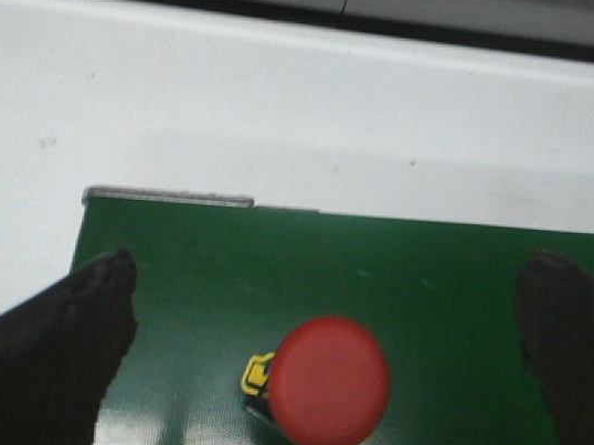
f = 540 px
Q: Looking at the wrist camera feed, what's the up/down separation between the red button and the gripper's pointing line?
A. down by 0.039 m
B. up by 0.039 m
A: A. down by 0.039 m
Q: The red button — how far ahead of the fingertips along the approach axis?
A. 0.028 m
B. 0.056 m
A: A. 0.028 m
